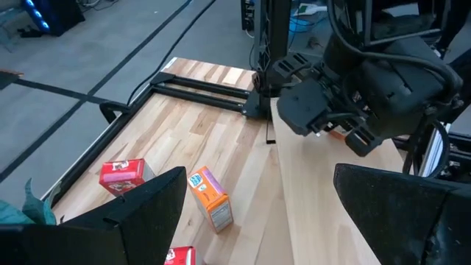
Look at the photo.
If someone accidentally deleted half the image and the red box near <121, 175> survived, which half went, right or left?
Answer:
right
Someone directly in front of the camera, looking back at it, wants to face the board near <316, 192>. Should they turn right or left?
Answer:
left
